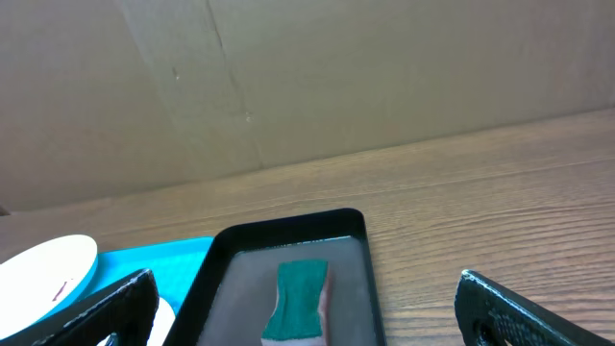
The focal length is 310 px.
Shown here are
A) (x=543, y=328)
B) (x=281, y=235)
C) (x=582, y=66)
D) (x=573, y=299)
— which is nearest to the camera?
(x=543, y=328)

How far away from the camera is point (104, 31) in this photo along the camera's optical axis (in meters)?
0.544

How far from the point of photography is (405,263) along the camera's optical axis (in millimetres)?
335

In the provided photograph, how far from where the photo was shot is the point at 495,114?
1.859ft

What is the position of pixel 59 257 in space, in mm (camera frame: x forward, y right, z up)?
(467, -372, -129)

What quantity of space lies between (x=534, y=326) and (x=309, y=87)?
53.8 centimetres

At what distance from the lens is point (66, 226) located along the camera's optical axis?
0.628 m

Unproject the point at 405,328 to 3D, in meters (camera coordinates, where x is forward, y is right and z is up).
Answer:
(0.269, 0.087, -0.136)

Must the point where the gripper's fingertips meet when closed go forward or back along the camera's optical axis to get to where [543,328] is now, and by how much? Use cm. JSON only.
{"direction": "back", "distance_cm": 3.3}

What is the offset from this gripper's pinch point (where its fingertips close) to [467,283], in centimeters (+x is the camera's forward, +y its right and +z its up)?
(-0.6, 4.7, 0.3)

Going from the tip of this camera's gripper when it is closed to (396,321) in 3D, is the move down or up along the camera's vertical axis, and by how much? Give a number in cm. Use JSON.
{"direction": "down", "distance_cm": 9.9}

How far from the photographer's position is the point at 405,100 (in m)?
0.565

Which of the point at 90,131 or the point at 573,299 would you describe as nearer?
the point at 573,299

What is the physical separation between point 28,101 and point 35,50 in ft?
0.390

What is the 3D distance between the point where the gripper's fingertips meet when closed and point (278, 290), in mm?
215

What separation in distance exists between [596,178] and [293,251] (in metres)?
0.389

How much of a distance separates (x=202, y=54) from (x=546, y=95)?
61.3 cm

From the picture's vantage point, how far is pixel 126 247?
499 millimetres

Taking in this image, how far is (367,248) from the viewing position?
32.9 cm

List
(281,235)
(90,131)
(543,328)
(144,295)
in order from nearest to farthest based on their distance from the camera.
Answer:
(543,328) → (144,295) → (281,235) → (90,131)

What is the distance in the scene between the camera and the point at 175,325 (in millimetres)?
283

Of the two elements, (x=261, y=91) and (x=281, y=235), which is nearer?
(x=281, y=235)

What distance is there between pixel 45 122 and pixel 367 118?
26.42 inches

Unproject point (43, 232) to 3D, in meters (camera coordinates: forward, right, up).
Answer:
(0.630, -0.533, -0.123)

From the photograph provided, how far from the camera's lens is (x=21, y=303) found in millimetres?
417

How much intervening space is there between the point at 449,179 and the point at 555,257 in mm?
181

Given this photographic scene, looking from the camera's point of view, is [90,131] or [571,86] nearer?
[571,86]
